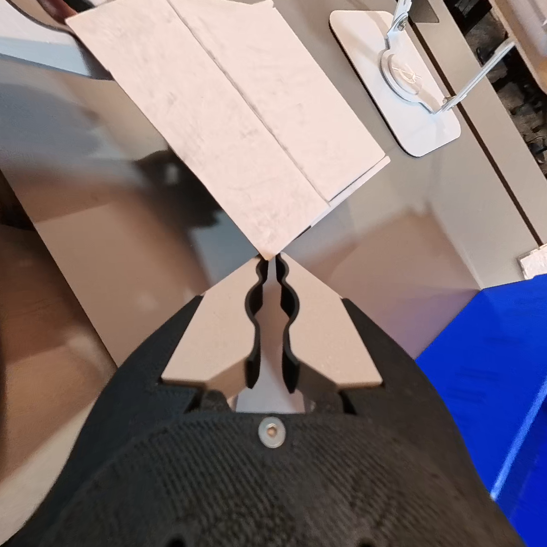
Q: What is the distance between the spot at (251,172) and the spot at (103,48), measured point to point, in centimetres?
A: about 9.2 centimetres
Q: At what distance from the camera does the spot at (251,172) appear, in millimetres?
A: about 127 millimetres
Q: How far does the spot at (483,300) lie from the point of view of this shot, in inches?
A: about 10.6 inches
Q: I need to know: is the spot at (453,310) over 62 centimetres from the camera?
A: no
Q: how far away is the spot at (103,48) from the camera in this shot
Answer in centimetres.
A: about 11.4 centimetres
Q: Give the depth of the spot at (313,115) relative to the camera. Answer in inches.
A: about 6.2 inches
